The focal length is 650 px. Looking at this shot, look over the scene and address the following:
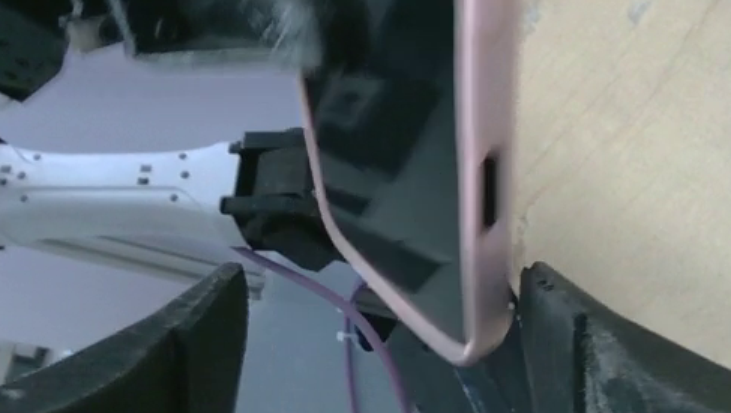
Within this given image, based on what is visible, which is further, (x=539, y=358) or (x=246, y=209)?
(x=246, y=209)

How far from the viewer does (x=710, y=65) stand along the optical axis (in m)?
0.317

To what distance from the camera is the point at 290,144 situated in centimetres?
46.3

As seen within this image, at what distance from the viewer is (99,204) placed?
45.4 centimetres

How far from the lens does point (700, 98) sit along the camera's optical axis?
1.041ft

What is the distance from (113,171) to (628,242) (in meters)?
0.338

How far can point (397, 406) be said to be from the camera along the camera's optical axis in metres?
0.484

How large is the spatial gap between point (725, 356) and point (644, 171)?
10.6 centimetres

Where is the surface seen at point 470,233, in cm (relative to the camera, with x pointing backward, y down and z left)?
(-13.2, 0.5, -2.1)

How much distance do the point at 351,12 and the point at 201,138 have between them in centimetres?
64.5

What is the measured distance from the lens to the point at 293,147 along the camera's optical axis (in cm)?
46.2

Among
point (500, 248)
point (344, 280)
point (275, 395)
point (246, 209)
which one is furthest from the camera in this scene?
point (275, 395)

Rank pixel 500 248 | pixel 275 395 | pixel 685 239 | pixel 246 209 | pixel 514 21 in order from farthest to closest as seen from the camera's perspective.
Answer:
pixel 275 395 > pixel 246 209 > pixel 685 239 > pixel 500 248 > pixel 514 21

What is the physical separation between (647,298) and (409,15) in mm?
248

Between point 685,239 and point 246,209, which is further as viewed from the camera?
point 246,209

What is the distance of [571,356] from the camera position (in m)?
0.105

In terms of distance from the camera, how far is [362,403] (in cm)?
53.4

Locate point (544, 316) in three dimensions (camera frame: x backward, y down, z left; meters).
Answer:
(-0.124, 0.021, -0.034)

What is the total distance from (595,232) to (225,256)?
58.2 centimetres

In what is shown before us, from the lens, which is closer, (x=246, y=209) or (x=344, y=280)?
(x=246, y=209)

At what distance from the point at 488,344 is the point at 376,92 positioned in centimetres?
6.4

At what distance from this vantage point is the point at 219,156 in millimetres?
462

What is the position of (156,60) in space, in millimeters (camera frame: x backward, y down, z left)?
(-188, -41, 59)
